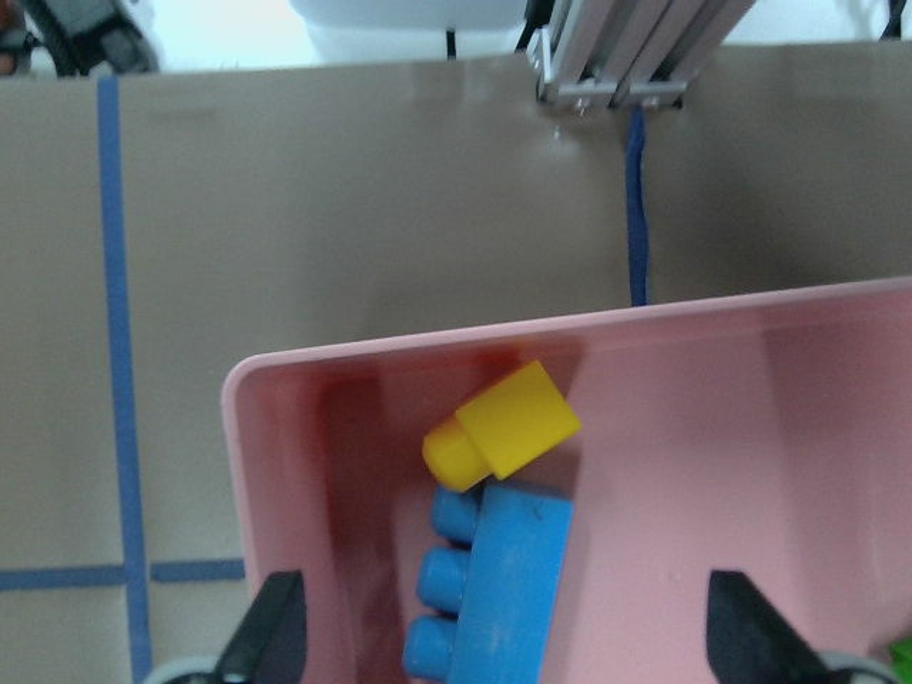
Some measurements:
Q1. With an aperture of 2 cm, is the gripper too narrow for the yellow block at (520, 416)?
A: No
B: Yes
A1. B

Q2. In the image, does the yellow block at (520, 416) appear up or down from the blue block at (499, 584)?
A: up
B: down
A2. A

